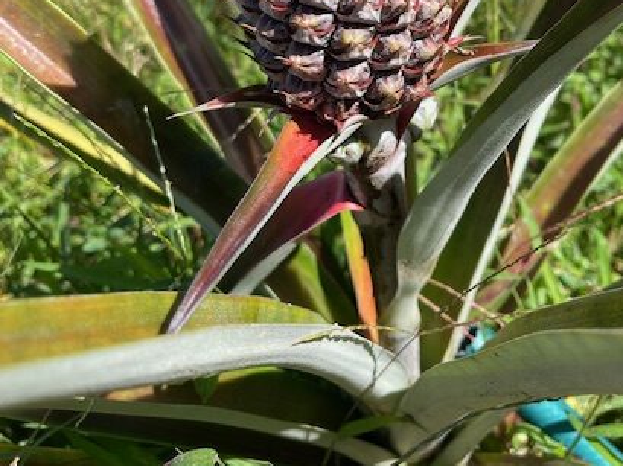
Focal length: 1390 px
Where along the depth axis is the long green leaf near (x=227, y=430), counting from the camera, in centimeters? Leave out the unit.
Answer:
71.5
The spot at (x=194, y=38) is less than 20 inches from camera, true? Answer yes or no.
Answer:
No
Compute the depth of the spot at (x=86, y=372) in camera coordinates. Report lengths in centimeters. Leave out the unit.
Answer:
46.9
